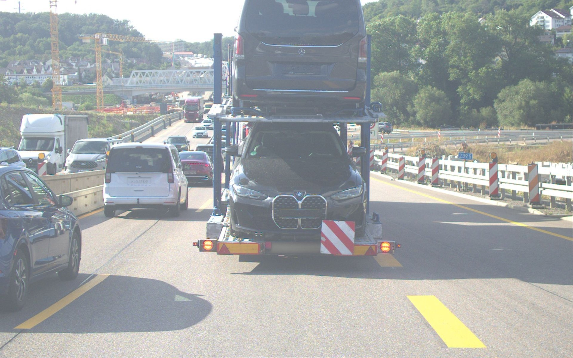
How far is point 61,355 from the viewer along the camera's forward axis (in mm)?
7932

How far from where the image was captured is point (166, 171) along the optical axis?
2411 cm

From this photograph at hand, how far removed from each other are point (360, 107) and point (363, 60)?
2.84 feet

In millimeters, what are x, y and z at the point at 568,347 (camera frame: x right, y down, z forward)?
(2290, 1377, 8259)

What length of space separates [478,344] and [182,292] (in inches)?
167

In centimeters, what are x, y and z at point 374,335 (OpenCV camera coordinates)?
(77, 136, 873)

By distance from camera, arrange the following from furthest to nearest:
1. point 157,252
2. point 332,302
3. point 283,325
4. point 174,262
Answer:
point 157,252 → point 174,262 → point 332,302 → point 283,325

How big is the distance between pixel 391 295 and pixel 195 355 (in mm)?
4019

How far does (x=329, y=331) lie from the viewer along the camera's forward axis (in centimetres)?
892

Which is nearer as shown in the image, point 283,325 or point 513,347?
point 513,347

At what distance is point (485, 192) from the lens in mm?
36675

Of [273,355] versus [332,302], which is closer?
[273,355]

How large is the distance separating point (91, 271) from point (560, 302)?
625 centimetres

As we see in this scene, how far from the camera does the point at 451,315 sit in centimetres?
986

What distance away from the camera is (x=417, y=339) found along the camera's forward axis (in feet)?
28.4

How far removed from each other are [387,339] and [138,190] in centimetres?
1595

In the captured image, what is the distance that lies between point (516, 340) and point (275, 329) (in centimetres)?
209

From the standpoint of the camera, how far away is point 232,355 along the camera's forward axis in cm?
796

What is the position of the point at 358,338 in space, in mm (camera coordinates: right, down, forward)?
(623, 1369, 8645)

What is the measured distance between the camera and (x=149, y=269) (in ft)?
45.5

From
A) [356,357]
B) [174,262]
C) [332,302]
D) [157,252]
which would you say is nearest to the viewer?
[356,357]

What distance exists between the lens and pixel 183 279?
12701 mm
